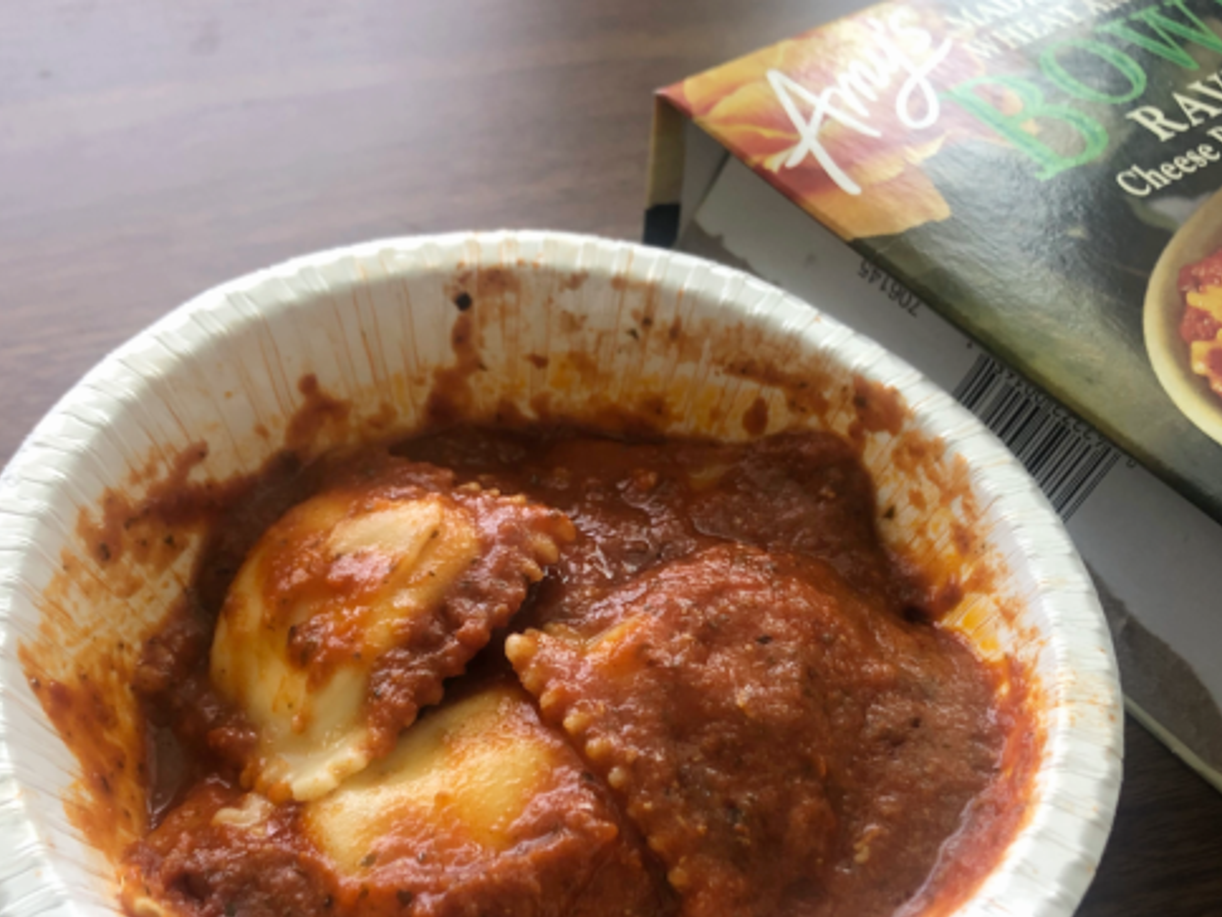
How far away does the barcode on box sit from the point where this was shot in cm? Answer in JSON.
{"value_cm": 23.5}

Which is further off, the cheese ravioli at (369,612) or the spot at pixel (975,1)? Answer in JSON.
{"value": "spot at pixel (975,1)"}

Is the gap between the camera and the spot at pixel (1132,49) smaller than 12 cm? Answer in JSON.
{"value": false}

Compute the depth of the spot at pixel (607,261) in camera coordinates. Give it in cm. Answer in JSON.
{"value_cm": 23.8}

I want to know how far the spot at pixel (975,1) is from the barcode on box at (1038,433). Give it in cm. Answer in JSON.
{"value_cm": 8.6}

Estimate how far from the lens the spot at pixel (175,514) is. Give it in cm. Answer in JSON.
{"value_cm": 23.1}

